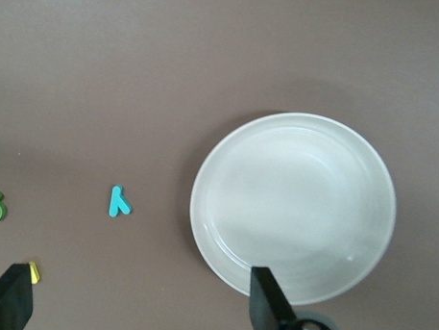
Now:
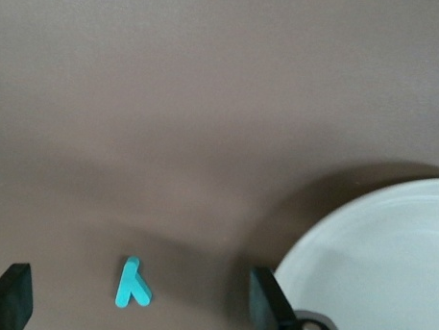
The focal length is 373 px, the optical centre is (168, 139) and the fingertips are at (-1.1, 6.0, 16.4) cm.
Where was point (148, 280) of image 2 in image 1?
[128, 198]
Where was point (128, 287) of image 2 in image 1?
[116, 203]
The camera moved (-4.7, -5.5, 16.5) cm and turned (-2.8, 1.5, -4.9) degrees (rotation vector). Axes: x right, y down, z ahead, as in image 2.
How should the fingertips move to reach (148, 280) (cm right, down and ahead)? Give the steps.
Same point in image 1: (128, 198)
Lens distortion: small
With the camera's turn undone = (128, 198) rotated by (2.8, -1.5, 4.9) degrees = (114, 176)
Parallax in y = 176 - 280 = -104 px
Pixels from centre = 176 - 139 = 37 px
Depth = (focal length × move down - pixels from centre × move ahead) / parallax = (373 × (-5.5) - 37 × 16.5) / (-104) = (-2051.5 - 610.5) / (-104) = -2662 / (-104) = 25.6 cm
Right of the camera = (x - centre x) × depth / focal length = (148 - 168) × 25.6 / 373 = -1.4 cm
Down from the camera = (y - centre y) × depth / focal length = (280 - 139) × 25.6 / 373 = 9.7 cm
From the fingertips = (right, down, depth) - fingertips = (-1.4, 9.7, 25.6) - (-1.1, 6.0, 16.4) = (-0.3, 3.7, 9.2) cm
If I closed now, would that point be between the fingertips? no
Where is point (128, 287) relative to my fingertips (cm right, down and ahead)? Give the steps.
Same point in image 1: (116, 203)
Lens distortion: small
With the camera's turn undone = (116, 203) rotated by (2.8, -1.5, 4.9) degrees = (102, 180)
Parallax in y = 180 - 287 = -107 px
Pixels from centre = 180 - 139 = 41 px
Depth = (focal length × move down - pixels from centre × move ahead) / parallax = (373 × (-5.5) - 41 × 16.5) / (-107) = (-2051.5 - 676.5) / (-107) = -2728 / (-107) = 25.5 cm
Right of the camera = (x - centre x) × depth / focal length = (128 - 168) × 25.5 / 373 = -2.7 cm
Down from the camera = (y - centre y) × depth / focal length = (287 - 139) × 25.5 / 373 = 10.1 cm
From the fingertips = (right, down, depth) - fingertips = (-2.7, 10.1, 25.5) - (-1.1, 6.0, 16.4) = (-1.6, 4.1, 9.1) cm
If I closed now, would that point be between the fingertips? no
